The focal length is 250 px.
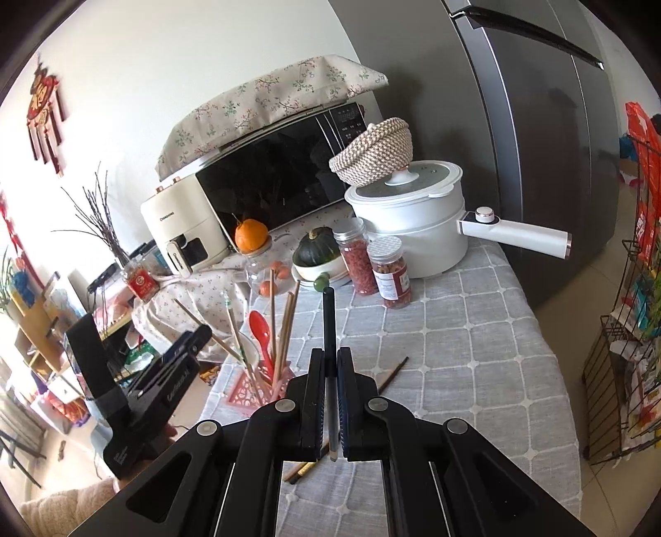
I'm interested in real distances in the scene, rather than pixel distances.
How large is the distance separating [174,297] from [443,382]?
76.9cm

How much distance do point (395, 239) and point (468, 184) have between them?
1.104 feet

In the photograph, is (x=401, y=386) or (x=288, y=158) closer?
(x=401, y=386)

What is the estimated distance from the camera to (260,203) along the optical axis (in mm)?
610

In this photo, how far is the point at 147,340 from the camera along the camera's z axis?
2.439 feet

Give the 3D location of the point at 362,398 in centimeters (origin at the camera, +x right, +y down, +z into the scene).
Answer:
(1.0, 3.7, 8.2)

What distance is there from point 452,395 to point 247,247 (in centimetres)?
49.8

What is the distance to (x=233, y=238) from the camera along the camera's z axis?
25.11 inches

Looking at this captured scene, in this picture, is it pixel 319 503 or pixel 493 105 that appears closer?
pixel 319 503

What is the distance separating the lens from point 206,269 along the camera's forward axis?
0.71 metres

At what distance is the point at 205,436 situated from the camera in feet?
0.20

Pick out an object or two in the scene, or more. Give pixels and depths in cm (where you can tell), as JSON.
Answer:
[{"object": "dark chopstick", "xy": [328, 322]}, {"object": "basket", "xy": [252, 388], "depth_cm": 32.9}]

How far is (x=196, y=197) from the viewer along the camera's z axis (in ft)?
2.09

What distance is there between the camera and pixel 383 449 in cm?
6.3

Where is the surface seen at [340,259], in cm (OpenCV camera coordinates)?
(1.6, -6.3, 50.8)

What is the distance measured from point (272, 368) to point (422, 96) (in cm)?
71.4

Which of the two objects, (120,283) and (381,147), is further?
(120,283)

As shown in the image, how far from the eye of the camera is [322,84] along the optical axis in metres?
0.45
